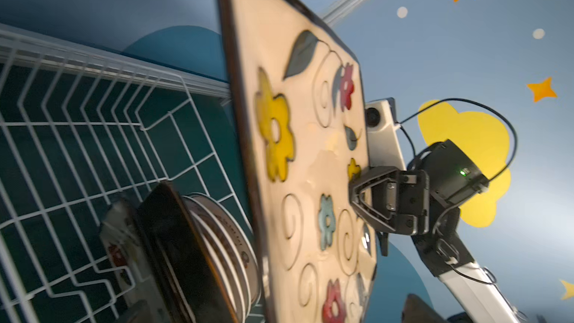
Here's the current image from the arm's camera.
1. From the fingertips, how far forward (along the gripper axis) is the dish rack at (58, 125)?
28.1 centimetres
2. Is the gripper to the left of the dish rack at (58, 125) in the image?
No
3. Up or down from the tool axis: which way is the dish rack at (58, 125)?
Down
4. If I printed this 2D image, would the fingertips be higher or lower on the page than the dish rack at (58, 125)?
Lower
